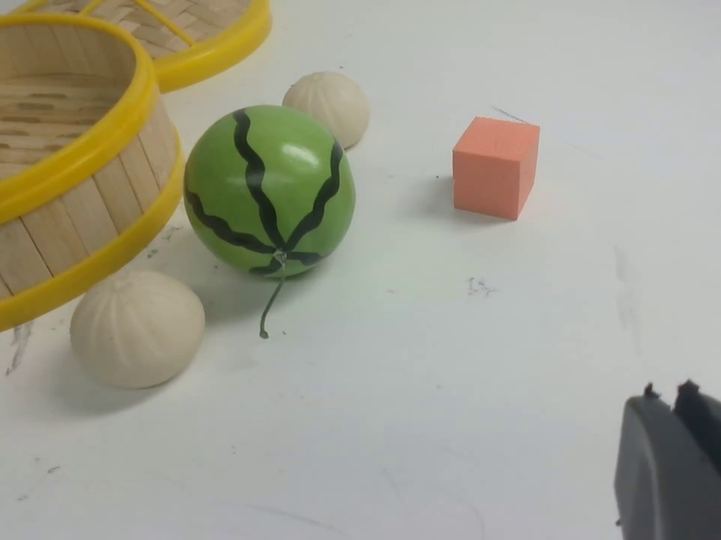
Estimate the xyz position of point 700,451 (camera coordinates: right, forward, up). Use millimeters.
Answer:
(46, 89, -24)

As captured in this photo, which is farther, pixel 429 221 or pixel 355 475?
pixel 429 221

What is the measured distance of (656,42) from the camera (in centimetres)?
45.4

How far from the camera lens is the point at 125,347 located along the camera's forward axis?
26.4 cm

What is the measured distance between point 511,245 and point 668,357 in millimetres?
90

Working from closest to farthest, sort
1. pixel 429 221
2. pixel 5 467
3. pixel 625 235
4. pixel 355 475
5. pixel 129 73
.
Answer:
pixel 355 475 < pixel 5 467 < pixel 625 235 < pixel 429 221 < pixel 129 73

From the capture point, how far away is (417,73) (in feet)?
1.517

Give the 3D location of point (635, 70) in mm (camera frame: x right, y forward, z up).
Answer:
(174, 428, 127)

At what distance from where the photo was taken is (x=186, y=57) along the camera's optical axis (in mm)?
472

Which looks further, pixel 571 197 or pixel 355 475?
pixel 571 197

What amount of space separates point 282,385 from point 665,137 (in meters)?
0.251

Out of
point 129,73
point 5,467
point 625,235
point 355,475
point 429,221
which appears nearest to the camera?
point 355,475

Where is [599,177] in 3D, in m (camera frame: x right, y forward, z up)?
(0.125, 0.350, 0.048)

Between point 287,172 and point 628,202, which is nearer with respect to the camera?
point 287,172

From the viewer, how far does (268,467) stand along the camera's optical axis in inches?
9.65

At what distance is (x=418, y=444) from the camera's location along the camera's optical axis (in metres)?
0.244

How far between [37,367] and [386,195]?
18.3 centimetres

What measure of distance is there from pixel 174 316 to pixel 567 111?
0.855ft

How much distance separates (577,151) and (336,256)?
0.488 feet

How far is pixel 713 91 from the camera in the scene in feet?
1.307

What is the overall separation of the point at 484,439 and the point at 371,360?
5.8 centimetres

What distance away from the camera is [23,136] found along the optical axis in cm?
39.5

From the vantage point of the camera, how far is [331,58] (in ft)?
1.622
